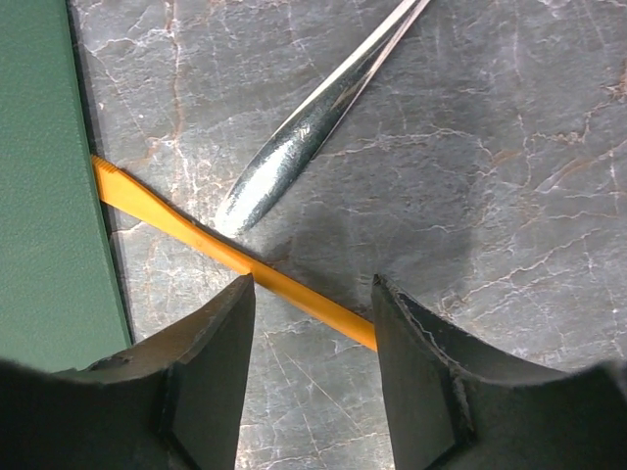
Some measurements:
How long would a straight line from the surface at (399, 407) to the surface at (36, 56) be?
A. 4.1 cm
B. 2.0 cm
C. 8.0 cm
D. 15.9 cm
D. 15.9 cm

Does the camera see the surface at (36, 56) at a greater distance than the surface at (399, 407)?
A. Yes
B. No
A. Yes

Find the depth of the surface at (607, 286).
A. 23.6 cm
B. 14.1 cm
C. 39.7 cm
B. 14.1 cm

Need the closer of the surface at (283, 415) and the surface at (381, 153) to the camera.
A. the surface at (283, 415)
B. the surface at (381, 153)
B. the surface at (381, 153)

